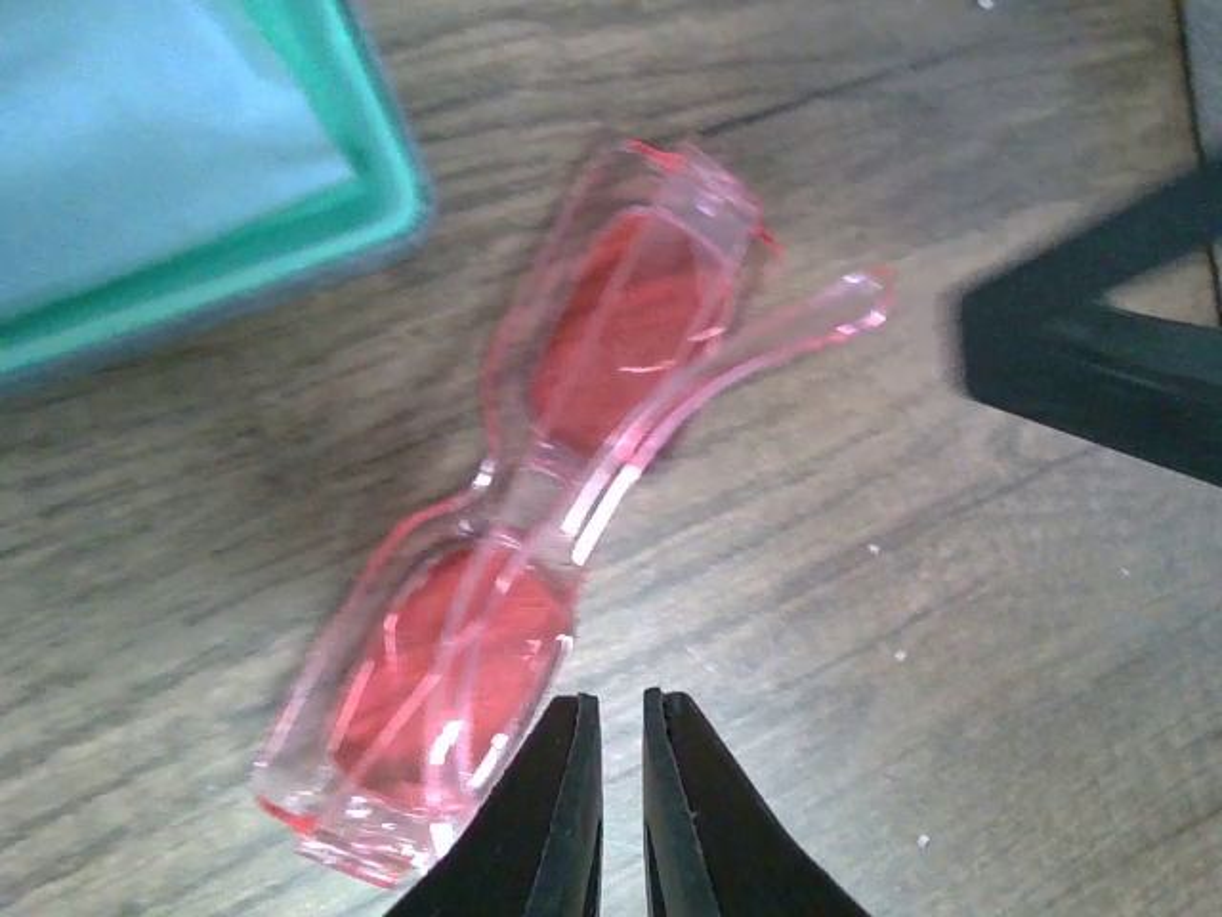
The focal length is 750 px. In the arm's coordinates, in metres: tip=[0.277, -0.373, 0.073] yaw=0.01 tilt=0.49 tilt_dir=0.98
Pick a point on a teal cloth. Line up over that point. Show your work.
Teal cloth: pixel (159, 128)
Where the gripper would land: (536, 623)
Error right in the picture ≈ -0.064 m
Error up in the picture ≈ 0.091 m
Picture right, in the arm's axes = (cos(yaw), sin(yaw)) = (cos(0.01), sin(0.01)) = (1.000, 0.010)
Picture up, in the arm's axes = (-sin(yaw), cos(yaw)) = (-0.010, 1.000)
Move = error right · picture right + error up · picture up = -0.064 · (1.000, 0.010) + 0.091 · (-0.010, 1.000) = (-0.065, 0.090) m
Goal = tip + move = (0.277, -0.373) + (-0.065, 0.090) = (0.212, -0.283) m
Length of the move = √((-0.065)² + 0.090²) = 0.111 m
Lined up to begin with (within 0.02 m)? 0.111 ≥ 0.02, so no
